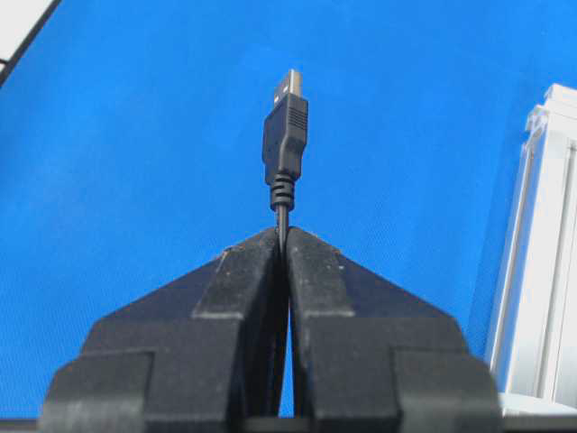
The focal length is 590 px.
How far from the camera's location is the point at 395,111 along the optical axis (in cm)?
31.3

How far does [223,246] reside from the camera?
27.2 centimetres

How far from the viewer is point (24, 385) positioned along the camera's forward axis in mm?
239

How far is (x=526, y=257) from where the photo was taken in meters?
0.25

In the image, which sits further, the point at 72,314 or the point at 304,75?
the point at 304,75

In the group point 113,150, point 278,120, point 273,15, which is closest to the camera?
point 278,120

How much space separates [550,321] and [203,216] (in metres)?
0.16

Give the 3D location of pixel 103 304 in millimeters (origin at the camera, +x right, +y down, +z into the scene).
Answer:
(-79, 35, 256)

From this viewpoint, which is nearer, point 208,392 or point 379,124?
point 208,392

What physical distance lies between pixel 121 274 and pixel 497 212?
18.3 cm

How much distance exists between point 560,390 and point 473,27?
0.21m

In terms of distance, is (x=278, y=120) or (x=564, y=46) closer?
(x=278, y=120)

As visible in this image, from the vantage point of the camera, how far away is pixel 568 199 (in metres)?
0.27

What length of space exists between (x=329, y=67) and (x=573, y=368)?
0.631ft

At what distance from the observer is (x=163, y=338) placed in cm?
7.4

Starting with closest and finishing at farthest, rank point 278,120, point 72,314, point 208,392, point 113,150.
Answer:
1. point 208,392
2. point 278,120
3. point 72,314
4. point 113,150

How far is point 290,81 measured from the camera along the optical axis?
17.0cm

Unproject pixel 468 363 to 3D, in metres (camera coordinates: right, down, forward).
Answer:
(0.022, 0.017, 0.071)

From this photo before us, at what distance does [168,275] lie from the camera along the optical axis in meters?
0.26

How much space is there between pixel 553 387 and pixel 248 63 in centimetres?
21.7

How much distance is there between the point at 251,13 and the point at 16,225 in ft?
0.57

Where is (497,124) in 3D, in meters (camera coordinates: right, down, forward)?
(0.114, -0.053, 0.313)

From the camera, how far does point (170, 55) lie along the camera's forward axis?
1.047 ft
